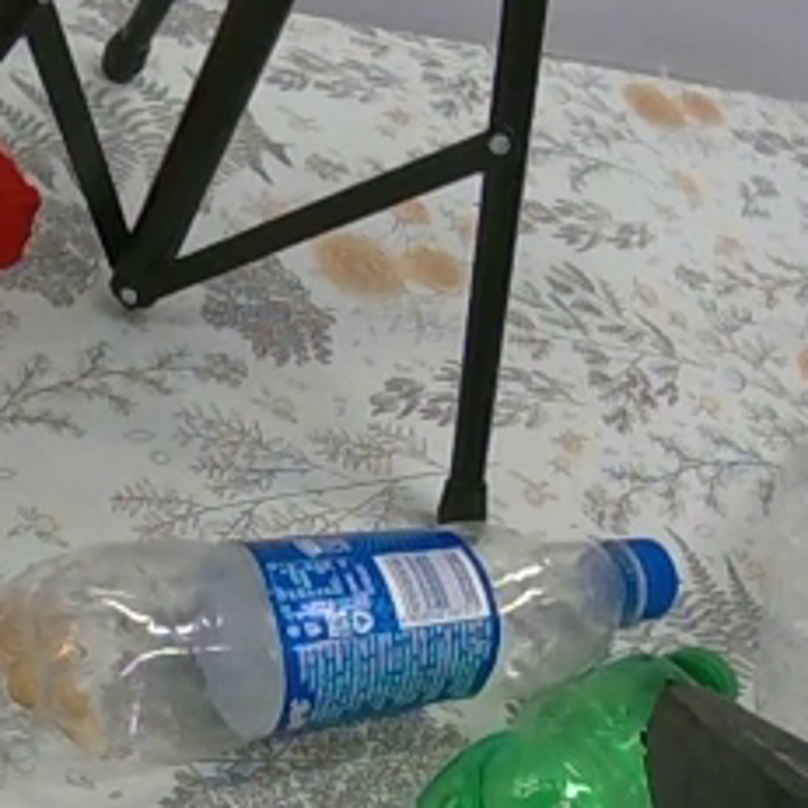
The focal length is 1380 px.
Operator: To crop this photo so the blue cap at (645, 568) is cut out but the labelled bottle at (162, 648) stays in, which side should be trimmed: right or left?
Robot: right
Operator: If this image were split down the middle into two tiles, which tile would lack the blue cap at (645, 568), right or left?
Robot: left
